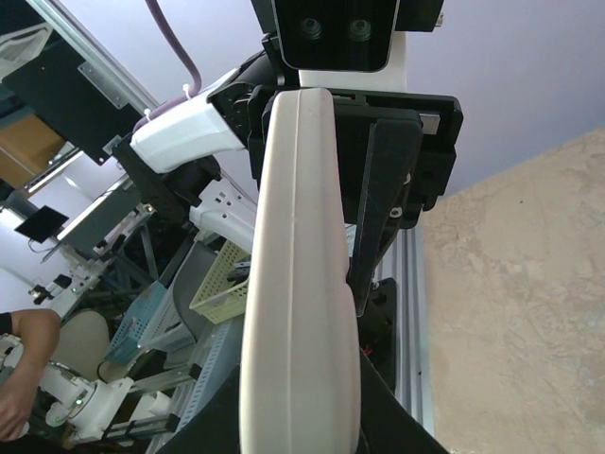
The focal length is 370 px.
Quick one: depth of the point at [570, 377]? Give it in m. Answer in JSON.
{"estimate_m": 0.36}
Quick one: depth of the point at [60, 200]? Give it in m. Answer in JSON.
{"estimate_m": 3.85}
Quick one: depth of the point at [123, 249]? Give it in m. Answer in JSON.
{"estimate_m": 3.52}
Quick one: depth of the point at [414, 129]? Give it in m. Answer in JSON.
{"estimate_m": 0.15}
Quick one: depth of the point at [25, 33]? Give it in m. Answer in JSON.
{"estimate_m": 3.74}
